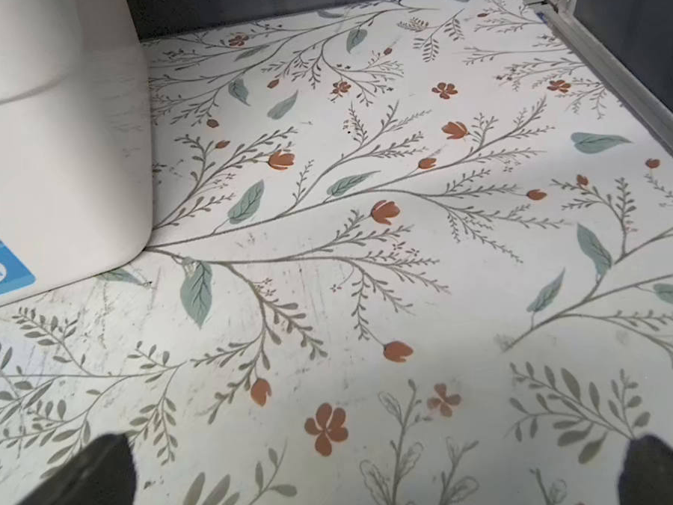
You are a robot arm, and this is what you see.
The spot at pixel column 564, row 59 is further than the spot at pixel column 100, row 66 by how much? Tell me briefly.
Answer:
Depth difference is 11.3 centimeters.
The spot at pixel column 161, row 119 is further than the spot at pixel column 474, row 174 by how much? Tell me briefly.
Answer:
Depth difference is 6.4 centimeters.
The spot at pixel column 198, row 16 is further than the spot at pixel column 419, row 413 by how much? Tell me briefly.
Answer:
Depth difference is 23.7 centimeters.
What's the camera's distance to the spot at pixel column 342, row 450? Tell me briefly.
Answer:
Looks like 19.7 centimeters.
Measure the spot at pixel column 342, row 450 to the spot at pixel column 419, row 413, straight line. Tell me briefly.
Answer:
I'd say 3.1 centimeters.
